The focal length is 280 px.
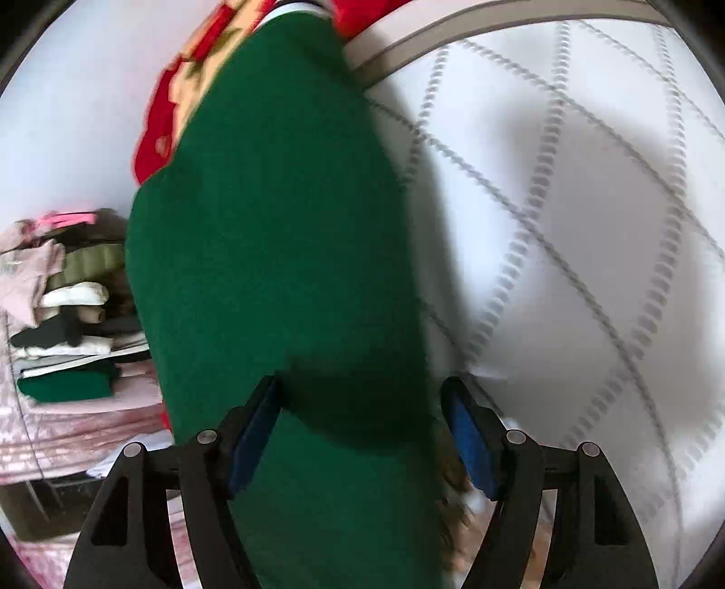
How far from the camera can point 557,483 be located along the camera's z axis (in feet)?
0.169
